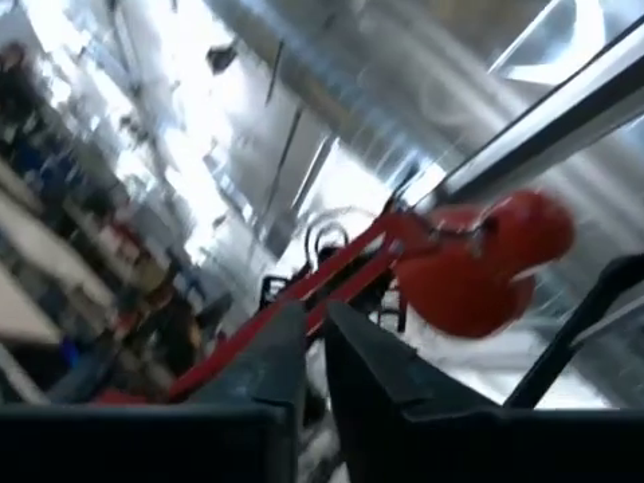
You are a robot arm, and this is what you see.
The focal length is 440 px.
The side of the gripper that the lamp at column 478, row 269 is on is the right.
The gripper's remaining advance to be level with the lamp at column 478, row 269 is 22.2 centimeters.
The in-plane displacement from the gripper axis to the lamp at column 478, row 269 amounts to 14.8 centimeters to the right and 8.0 centimeters down.
